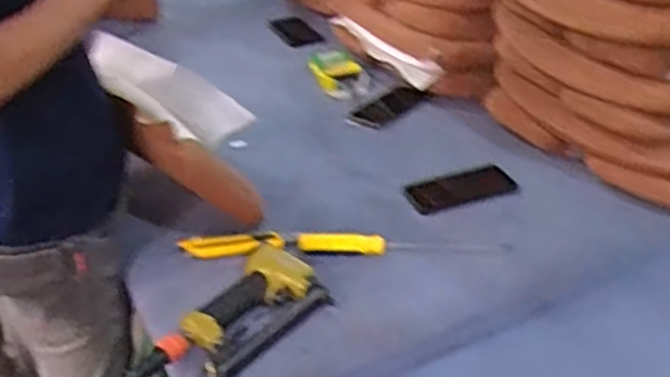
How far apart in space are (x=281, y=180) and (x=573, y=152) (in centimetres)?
48.0

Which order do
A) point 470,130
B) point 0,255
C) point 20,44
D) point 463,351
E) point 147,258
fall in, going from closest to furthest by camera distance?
point 20,44 < point 463,351 < point 0,255 < point 147,258 < point 470,130

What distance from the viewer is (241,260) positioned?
1.084 meters

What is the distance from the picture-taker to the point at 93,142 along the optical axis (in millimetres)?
1082

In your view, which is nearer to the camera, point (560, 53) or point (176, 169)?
point (176, 169)

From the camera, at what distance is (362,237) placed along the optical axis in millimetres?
1089

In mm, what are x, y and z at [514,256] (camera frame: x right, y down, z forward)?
(247, 94, 1083)

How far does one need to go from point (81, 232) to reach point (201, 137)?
0.205 m

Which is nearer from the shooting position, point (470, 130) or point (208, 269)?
point (208, 269)

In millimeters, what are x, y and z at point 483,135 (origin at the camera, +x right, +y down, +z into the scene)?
(256, -91, 1366)

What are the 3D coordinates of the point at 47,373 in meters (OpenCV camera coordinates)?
(-0.418, 0.270, 1.170)

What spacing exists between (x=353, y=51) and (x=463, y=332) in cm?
80.6

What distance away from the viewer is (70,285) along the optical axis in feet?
3.471

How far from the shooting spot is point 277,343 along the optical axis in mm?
946

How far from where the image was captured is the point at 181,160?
3.363 ft

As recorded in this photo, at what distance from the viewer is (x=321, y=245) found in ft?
3.558

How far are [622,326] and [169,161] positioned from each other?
59.3cm

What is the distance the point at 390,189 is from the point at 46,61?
0.532m

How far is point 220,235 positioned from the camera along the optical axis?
3.637ft

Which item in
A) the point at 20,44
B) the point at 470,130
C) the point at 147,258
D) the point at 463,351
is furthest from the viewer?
the point at 470,130

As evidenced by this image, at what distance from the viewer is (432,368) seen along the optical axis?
0.912 metres

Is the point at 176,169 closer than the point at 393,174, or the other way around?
the point at 176,169

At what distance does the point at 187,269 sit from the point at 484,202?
452mm
